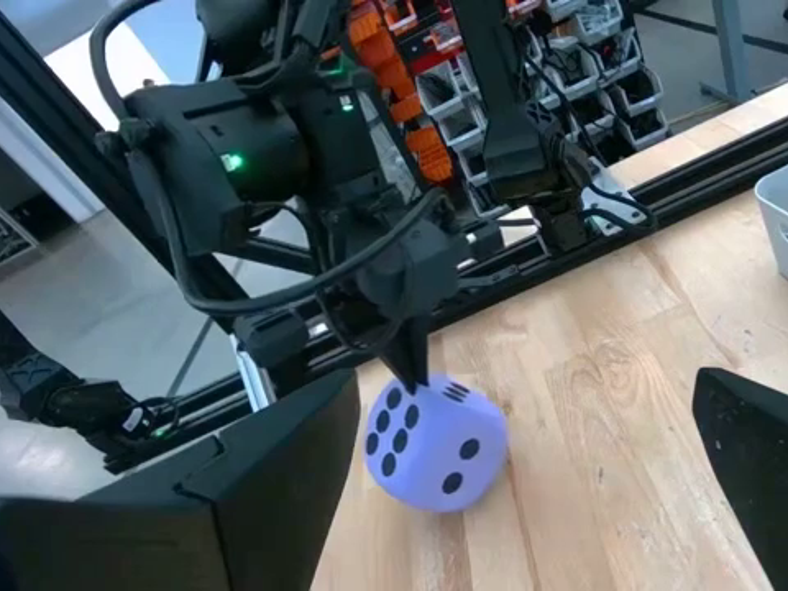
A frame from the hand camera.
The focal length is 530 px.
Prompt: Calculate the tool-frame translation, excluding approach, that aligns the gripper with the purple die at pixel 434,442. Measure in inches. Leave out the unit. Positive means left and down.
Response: (+1.5, +6.4)

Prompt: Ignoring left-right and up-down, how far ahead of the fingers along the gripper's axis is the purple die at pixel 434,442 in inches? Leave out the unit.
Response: 8.1

